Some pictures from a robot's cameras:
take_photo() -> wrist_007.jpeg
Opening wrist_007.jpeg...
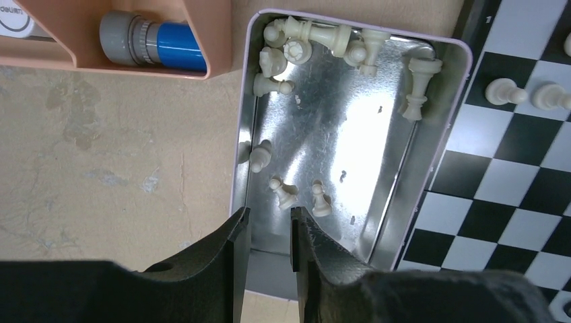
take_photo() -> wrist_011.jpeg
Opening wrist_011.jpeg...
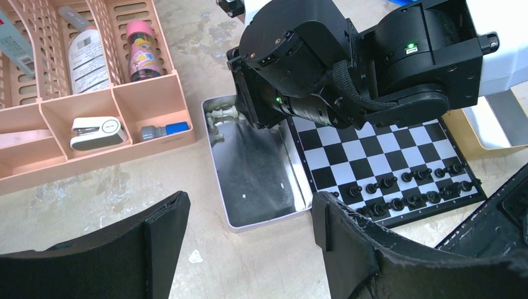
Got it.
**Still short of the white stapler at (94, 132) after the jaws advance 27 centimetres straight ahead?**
no

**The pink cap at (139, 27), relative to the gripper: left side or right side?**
left

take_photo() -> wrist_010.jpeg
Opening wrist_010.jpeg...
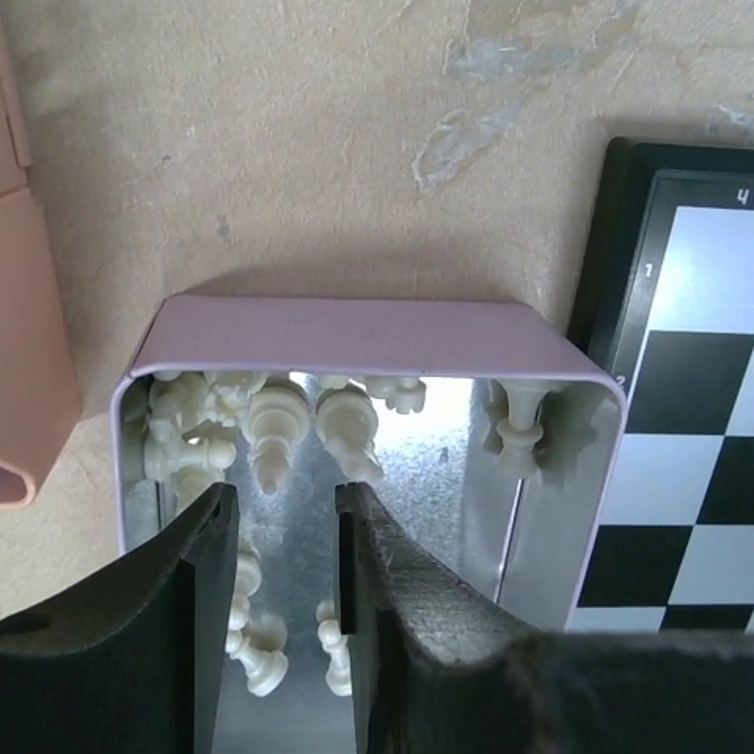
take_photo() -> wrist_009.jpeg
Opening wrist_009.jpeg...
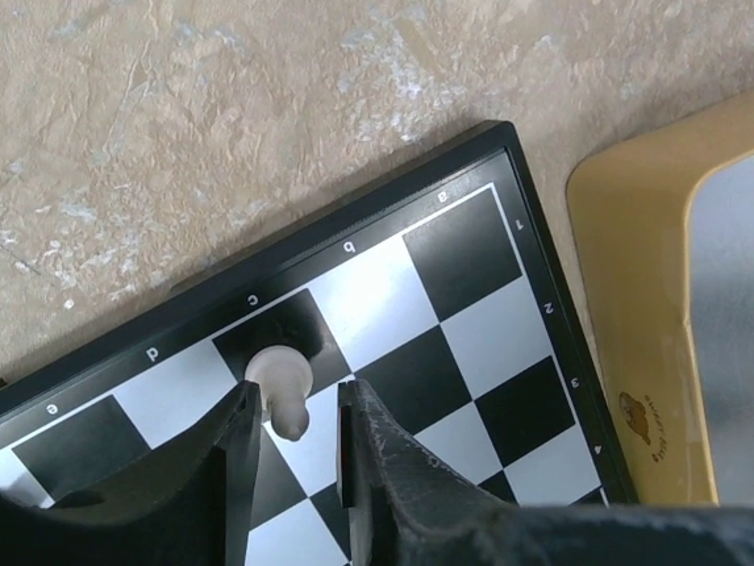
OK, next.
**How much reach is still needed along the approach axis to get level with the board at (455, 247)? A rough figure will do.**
approximately 5 centimetres

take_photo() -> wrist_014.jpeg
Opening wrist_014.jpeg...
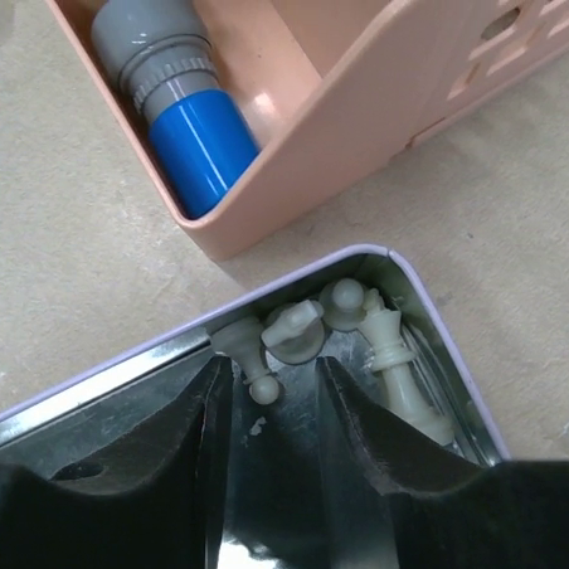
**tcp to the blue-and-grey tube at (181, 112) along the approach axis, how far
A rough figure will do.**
approximately 5 centimetres

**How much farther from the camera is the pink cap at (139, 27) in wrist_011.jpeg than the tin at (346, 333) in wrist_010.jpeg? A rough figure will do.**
27 centimetres

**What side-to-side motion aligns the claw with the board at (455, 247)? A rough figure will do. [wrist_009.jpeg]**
right: 4 centimetres

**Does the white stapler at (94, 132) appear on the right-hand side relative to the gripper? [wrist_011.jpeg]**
no

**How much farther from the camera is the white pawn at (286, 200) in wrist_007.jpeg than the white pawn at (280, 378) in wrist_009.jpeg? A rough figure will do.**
7 centimetres

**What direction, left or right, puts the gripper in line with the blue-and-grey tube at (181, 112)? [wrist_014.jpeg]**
left

